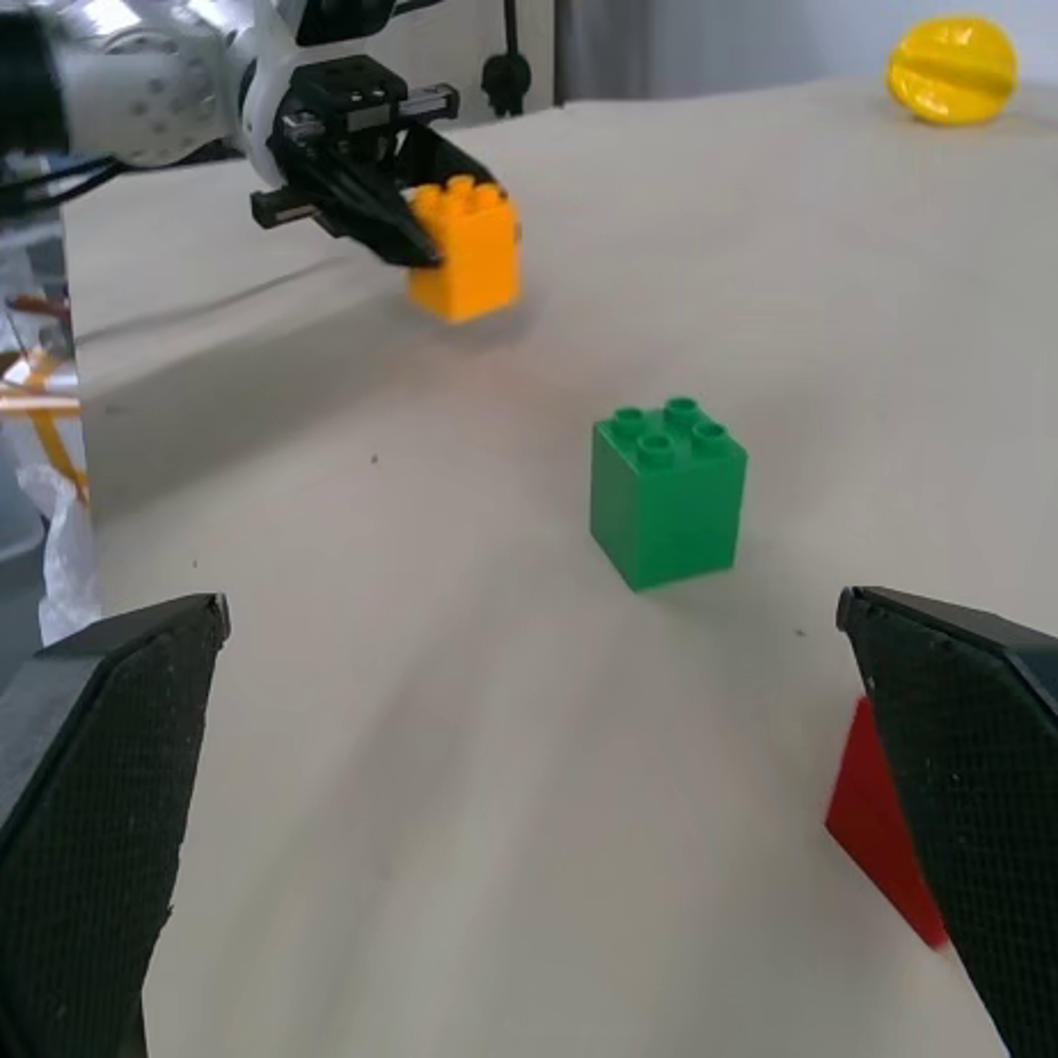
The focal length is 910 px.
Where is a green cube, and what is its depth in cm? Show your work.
Pixel: (669, 470)
Edges: (668, 401), (668, 580)
Apparent size = 580 - 401 = 179 px
True size ≈ 4.8 cm
Distance = focal length × true size / apparent size = 910 × 4.8 / 179 = 24.4 cm
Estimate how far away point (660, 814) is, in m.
0.184
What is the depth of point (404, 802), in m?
0.191
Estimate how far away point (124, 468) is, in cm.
31.3
